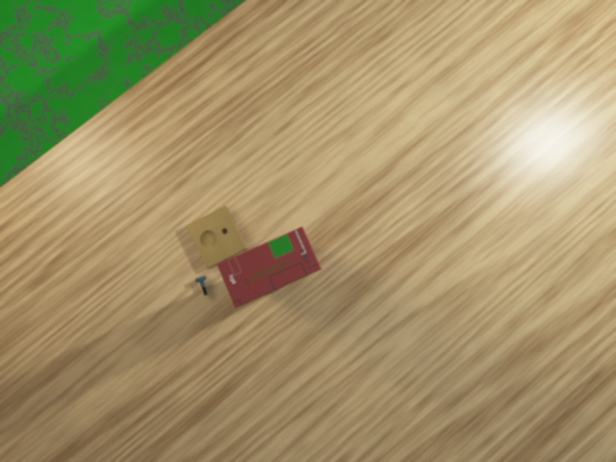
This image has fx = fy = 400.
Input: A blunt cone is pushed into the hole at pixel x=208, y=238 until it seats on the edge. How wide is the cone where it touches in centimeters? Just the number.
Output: 2
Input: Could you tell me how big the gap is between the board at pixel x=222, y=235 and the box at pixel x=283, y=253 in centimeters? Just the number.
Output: 2
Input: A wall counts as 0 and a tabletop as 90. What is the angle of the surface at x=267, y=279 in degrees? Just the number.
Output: 90
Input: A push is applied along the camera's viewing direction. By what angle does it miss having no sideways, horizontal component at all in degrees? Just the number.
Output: 6
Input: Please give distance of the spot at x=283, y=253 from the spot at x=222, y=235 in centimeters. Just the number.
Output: 22
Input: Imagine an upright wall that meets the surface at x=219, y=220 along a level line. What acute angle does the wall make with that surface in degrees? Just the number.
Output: 90
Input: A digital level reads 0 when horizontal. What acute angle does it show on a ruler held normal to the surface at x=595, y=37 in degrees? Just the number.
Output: 90
